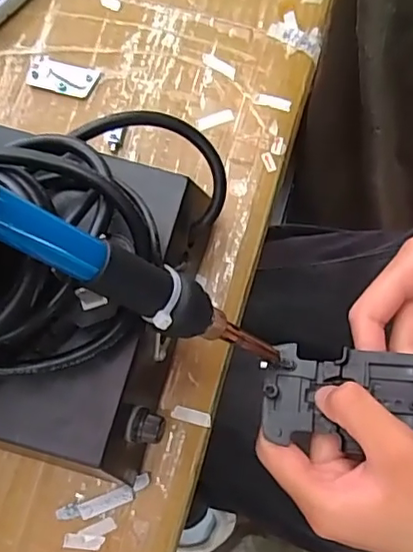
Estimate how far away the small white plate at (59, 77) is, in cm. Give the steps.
Endpoints: (28, 68), (94, 86)
Physical span: about 3.6 cm
Apparent span = sqrt((94 - 28)^2 + (86 - 68)^2) = 68 px
Focal length: about 560 px
Distance = focal length * physical span / apparent span = 560 * 3.6 / 68 = 29.6 cm
